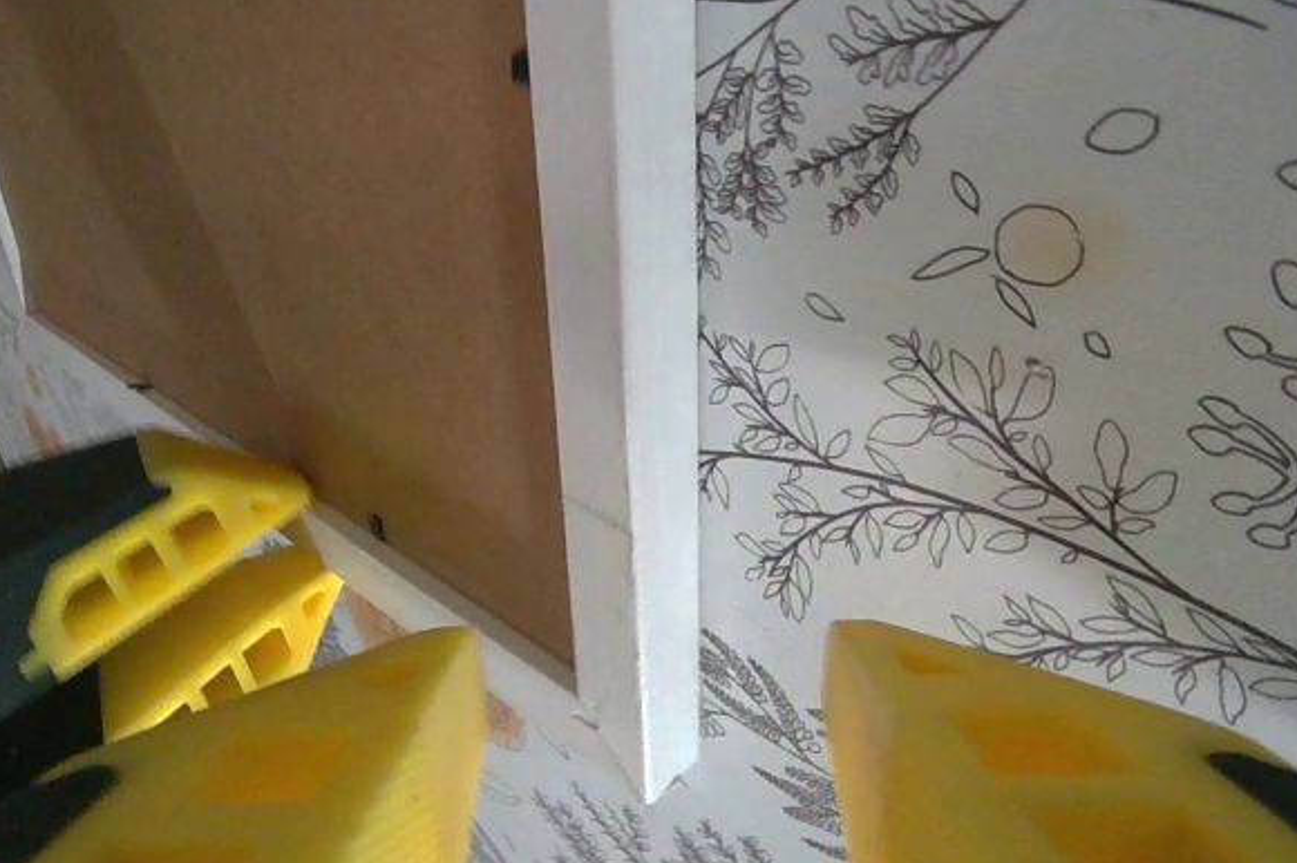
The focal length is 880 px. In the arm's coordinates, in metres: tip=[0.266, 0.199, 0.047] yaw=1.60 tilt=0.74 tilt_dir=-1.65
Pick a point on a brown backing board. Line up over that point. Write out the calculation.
Brown backing board: at (238, 10)
Where the gripper would land: (839, 515)
Error right in the image ~ -0.124 m
Error up in the image ~ 0.066 m
Image right, in the arm's axes = (cos(yaw), sin(yaw)) = (cos(1.60), sin(1.60)) = (-0.029, 1.000)
Image up, in the arm's axes = (-sin(yaw), cos(yaw)) = (-1.000, -0.029)
Move = error right * image right + error up * image up = -0.124 * (-0.029, 1.000) + 0.066 * (-1.000, -0.029) = (-0.062, -0.126) m
Goal = tip + move = (0.266, 0.199) + (-0.062, -0.126) = (0.204, 0.073) m
Distance to move = sqrt((-0.062)**2 + (-0.126)**2) = 0.140 m
Lined up before the move (within 0.02 m)? 0.140 >= 0.02, so no
